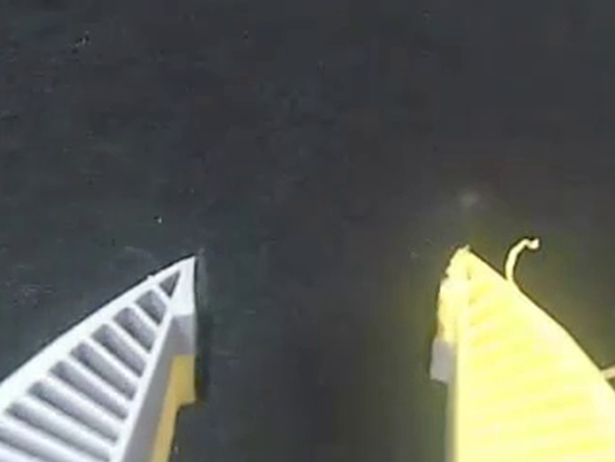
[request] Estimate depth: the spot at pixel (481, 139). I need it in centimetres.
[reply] 23.5
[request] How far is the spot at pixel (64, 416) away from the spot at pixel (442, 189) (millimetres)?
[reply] 146
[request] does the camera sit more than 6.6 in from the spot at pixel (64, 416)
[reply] no
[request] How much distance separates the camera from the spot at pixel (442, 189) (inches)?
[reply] 8.8
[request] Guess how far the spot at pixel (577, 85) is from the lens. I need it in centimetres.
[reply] 25.3
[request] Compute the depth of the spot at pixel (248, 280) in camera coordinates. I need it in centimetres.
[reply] 19.9
